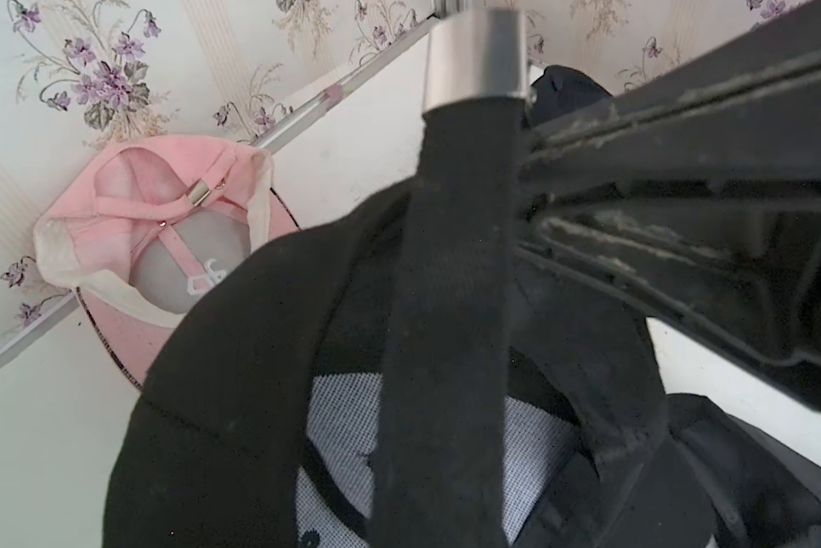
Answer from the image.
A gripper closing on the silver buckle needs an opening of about 1.7 cm.
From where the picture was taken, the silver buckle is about 9.8 cm away.
